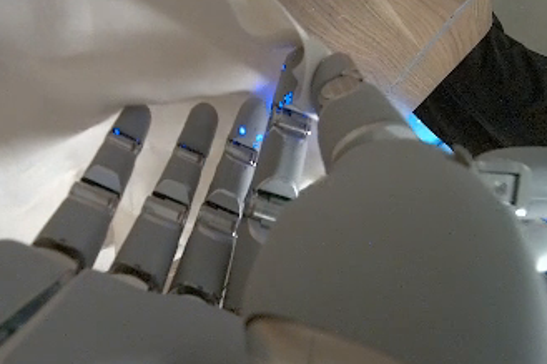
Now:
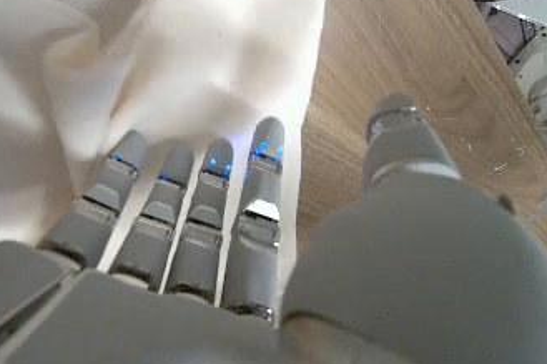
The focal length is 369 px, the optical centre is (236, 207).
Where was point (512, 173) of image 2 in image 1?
out of view
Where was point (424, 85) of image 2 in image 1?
out of view
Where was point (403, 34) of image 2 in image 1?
out of view
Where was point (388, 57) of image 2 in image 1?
out of view
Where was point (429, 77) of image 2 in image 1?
out of view
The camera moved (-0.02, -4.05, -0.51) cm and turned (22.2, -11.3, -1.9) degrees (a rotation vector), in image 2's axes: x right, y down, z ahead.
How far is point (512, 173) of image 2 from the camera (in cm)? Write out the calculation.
Match in image 1: out of view, so can't triangulate
Estimated depth ≈ 41.7 cm
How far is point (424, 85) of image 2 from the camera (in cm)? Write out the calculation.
Match in image 1: out of view, so can't triangulate
Estimated depth ≈ 27.3 cm
